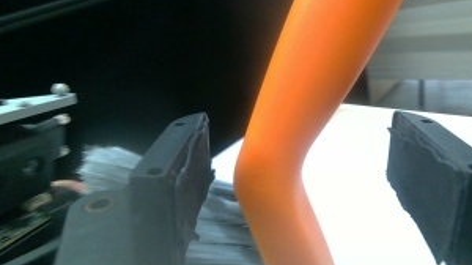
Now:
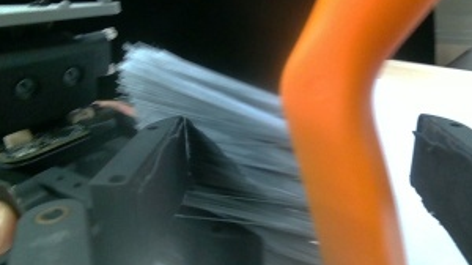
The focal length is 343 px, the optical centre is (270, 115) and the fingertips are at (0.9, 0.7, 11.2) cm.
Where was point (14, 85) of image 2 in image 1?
out of view
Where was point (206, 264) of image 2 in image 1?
out of view
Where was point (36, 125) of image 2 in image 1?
out of view
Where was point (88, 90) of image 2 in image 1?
[46, 177]
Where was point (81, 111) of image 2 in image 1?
[38, 197]
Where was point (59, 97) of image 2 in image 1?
[18, 189]
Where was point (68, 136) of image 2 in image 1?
[29, 225]
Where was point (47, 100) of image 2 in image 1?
[8, 194]
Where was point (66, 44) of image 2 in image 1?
[25, 138]
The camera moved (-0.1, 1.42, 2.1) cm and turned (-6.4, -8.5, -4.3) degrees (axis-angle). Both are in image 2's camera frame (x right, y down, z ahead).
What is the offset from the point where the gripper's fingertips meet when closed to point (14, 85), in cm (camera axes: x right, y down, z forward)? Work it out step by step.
Match in image 1: out of view, so can't triangulate
Depth by eye ~ 13.0 cm
Right of the camera = (x - centre x) * depth / focal length = (14 - 270) * 13.0 / 343 = -9.7 cm
Down from the camera = (y - centre y) * depth / focal length = (85 - 115) * 13.0 / 343 = -1.1 cm
Offset = (right, down, depth) - fingertips = (-9.7, -1.1, 13.0) - (0.9, 0.7, 11.2) = (-10.6, -1.8, 1.8) cm
Would closing now pinch that exact spot? no
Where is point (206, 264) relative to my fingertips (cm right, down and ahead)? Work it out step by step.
Match in image 1: out of view, so can't triangulate
Depth by eye ~ 10.9 cm
Right of the camera = (x - centre x) * depth / focal length = (206 - 270) * 10.9 / 343 = -2.0 cm
Down from the camera = (y - centre y) * depth / focal length = (264 - 115) * 10.9 / 343 = 4.7 cm
Offset = (right, down, depth) - fingertips = (-2.0, 4.7, 10.9) - (0.9, 0.7, 11.2) = (-2.9, 4.0, -0.3) cm
Would closing now pinch that exact spot? no
